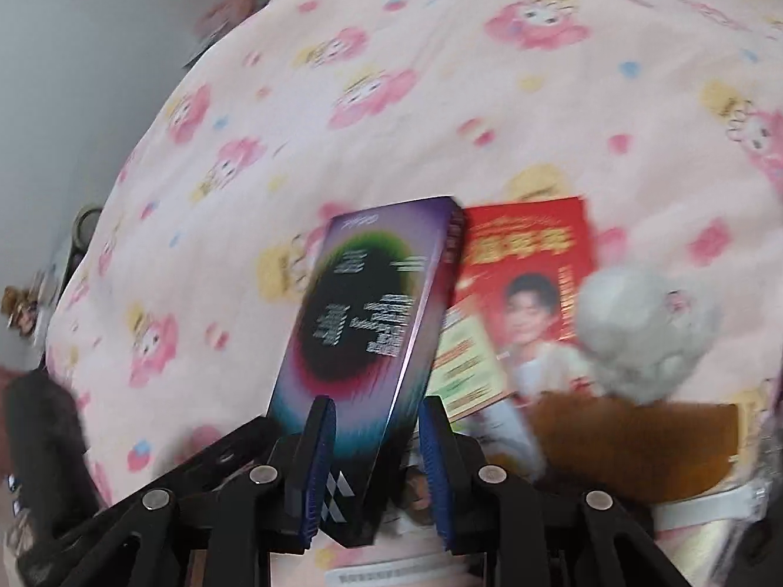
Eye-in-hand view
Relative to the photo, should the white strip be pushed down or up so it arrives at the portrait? Up
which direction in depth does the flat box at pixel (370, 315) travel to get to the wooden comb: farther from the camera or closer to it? Closer
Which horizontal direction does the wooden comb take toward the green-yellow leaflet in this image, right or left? Left
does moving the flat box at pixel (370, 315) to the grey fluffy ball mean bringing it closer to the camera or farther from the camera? Closer
